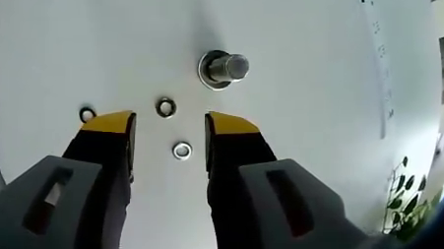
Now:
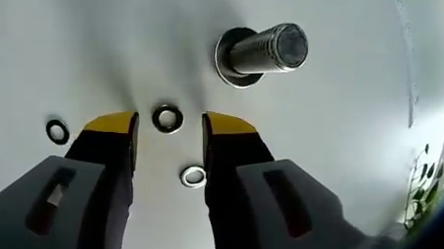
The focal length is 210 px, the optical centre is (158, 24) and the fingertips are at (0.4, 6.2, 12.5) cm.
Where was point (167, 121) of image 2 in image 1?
[166, 110]
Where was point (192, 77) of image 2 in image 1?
[183, 80]
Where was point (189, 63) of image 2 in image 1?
[181, 69]
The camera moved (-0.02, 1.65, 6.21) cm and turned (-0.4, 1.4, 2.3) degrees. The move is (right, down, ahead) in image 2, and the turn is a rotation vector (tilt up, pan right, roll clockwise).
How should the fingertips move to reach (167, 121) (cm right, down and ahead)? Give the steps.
Same point in image 1: (166, 110)
Lens distortion: too large to triangulate
Estimated depth ≈ 12.4 cm
Right of the camera ≈ 0.6 cm
Down from the camera ≈ 6.2 cm
Offset = (right, down, depth) - fingertips = (0.6, 6.2, 12.4) - (0.4, 6.2, 12.5) = (0.2, 0.0, -0.1) cm
Would closing now pinch that exact spot? yes
